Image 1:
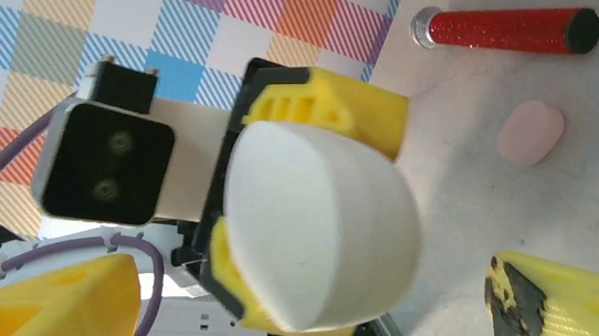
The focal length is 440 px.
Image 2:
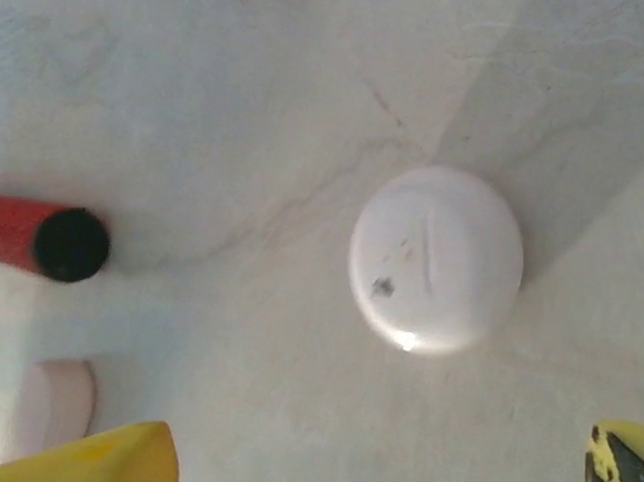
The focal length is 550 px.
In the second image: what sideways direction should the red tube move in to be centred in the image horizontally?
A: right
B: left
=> A
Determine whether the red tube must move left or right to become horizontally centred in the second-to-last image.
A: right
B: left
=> B
